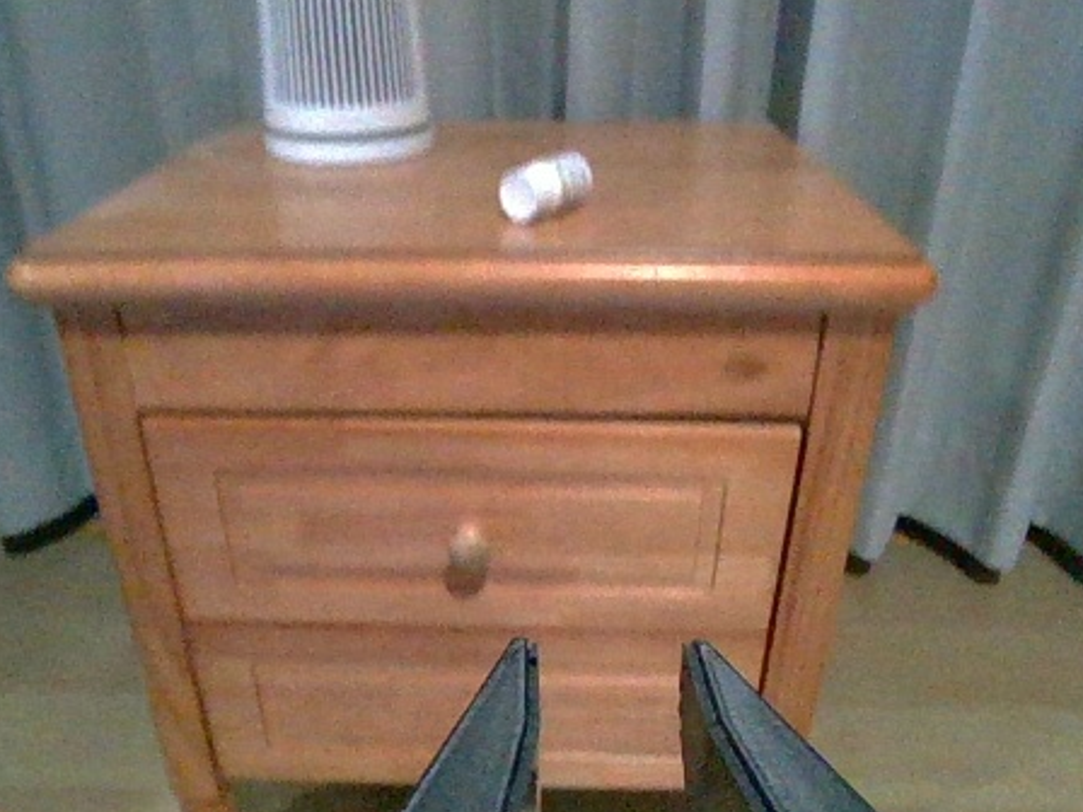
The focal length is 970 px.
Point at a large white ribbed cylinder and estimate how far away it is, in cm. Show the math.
Location: (339, 18)
Edges: (260, 19), (417, 10)
Span in pixels = √((417 - 260)² + (19 - 10)²) = 157 px
Physical span ≈ 11.0 cm
Distance from the camera = focal length × physical span / span in pixels = 970 × 11.0 / 157 = 68.0 cm
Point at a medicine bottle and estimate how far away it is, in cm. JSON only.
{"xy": [547, 187], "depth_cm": 54.3}
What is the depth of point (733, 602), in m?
0.610
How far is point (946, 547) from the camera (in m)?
1.144
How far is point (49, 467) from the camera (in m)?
1.116
